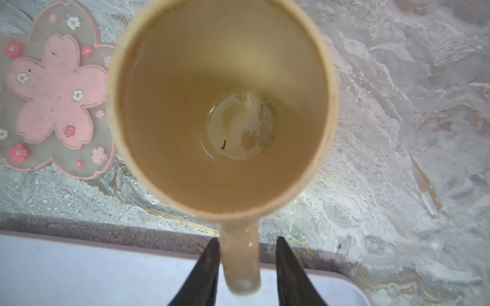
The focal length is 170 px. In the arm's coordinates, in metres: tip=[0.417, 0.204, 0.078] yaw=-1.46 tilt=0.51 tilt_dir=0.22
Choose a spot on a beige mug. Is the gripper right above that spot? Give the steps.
Beige mug: at (222, 106)
Going straight down, the gripper lands at: (244, 247)
Gap right in the picture ≈ -0.019 m
Gap up in the picture ≈ 0.085 m
Picture right, in the arm's axes = (cos(yaw), sin(yaw)) = (cos(-1.46), sin(-1.46)) = (0.111, -0.994)
Picture up, in the arm's axes = (-sin(yaw), cos(yaw)) = (0.994, 0.111)
Move = gap right · picture right + gap up · picture up = -0.019 · (0.111, -0.994) + 0.085 · (0.994, 0.111) = (0.082, 0.028) m
New position = tip + move = (0.417, 0.204) + (0.082, 0.028) = (0.499, 0.232) m
Distance to move = √(0.082² + 0.028²) = 0.087 m
Lined up (within 0.02 m)? 0.087 ≥ 0.02, so no
